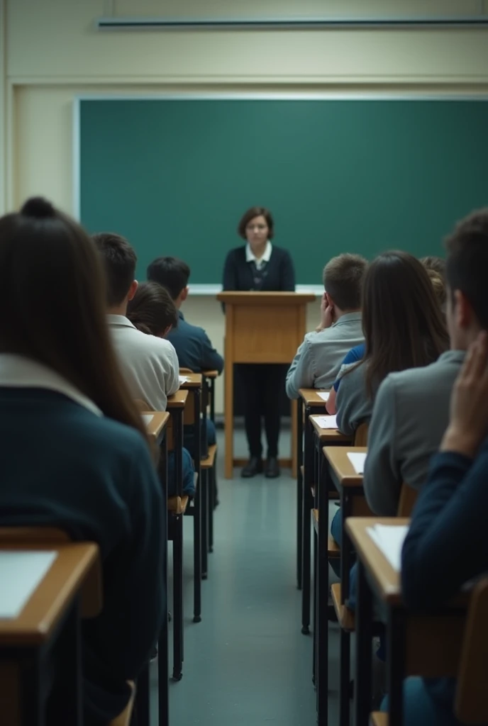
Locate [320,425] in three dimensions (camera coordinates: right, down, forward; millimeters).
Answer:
(231, 186, 2377)

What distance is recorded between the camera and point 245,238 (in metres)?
5.50

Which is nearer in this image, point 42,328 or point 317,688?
point 42,328

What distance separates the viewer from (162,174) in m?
6.34

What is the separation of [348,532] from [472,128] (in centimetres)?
563

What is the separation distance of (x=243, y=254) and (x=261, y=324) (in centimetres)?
78

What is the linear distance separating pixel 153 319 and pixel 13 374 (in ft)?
6.23

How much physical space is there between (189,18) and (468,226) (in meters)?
5.53

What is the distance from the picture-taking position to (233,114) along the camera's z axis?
6.28m

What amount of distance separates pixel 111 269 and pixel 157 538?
1.40 metres

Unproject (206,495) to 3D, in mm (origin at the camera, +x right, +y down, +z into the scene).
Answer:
(-174, 621, 3705)

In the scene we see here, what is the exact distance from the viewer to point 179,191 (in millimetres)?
6355

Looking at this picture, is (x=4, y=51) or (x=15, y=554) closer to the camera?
(x=15, y=554)

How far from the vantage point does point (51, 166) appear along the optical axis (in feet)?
21.2

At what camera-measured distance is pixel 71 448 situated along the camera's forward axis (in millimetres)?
1100

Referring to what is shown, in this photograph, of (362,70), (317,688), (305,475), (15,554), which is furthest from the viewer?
(362,70)

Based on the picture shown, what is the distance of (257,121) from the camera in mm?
6281

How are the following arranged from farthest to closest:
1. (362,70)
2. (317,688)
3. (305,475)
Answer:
1. (362,70)
2. (305,475)
3. (317,688)

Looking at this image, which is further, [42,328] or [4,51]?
[4,51]

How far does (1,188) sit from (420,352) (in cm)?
506

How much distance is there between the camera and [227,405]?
5.06m

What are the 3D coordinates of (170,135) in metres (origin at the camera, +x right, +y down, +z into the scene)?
(-0.58, -1.81, 6.29)

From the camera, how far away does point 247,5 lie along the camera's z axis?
6.16 meters
